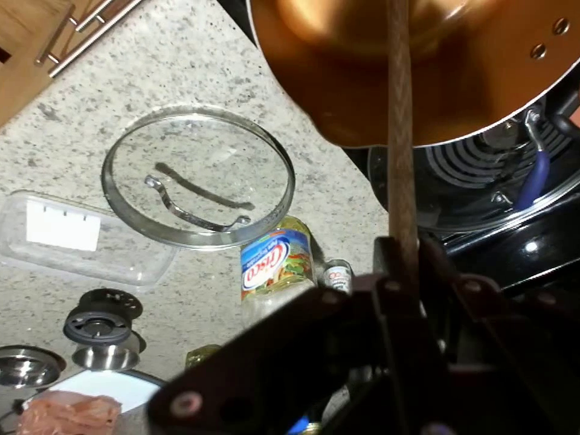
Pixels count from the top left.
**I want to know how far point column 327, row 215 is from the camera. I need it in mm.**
~641 mm

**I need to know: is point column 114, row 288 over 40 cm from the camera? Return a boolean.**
true

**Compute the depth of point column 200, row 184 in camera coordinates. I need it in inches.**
~22.9 in

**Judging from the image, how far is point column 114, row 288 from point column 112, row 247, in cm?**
~10.3 cm

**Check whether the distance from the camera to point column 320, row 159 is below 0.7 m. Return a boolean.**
true

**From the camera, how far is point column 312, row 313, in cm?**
~11.3 cm

